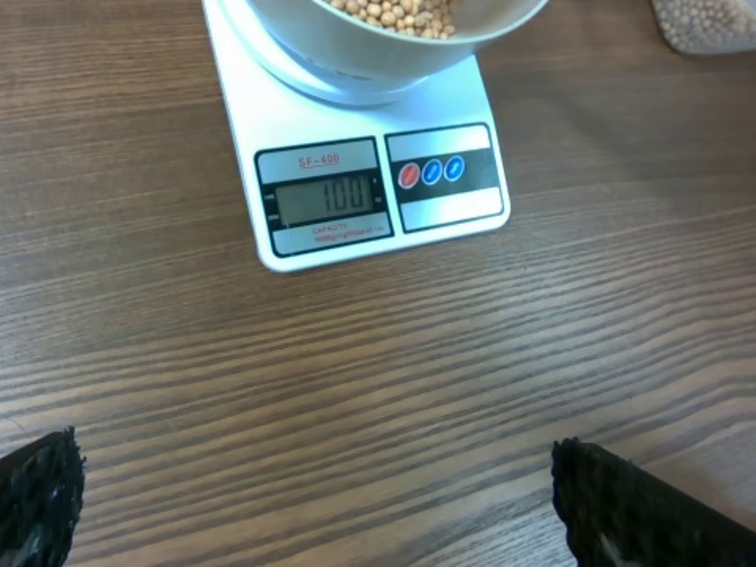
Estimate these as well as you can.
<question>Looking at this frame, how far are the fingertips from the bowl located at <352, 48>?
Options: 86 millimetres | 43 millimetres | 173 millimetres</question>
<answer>173 millimetres</answer>
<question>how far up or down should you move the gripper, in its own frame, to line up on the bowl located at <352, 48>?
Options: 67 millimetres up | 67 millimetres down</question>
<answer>67 millimetres up</answer>
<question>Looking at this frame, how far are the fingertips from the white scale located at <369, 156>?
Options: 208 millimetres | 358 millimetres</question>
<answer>208 millimetres</answer>
